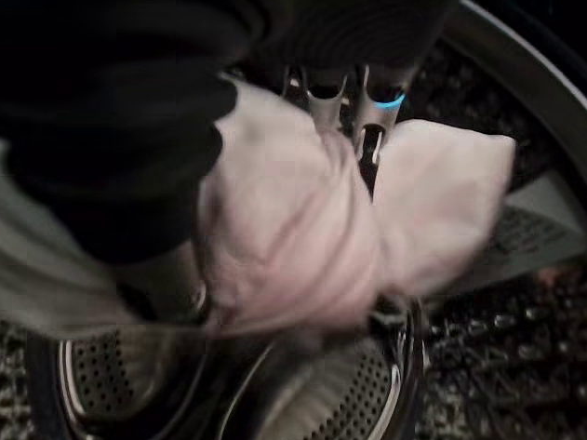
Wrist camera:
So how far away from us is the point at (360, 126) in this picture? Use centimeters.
12.0
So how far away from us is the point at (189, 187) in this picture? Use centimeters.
6.6
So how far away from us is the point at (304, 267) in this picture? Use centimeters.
10.3
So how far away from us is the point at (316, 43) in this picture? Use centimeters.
6.7
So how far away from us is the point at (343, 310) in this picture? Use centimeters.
11.4
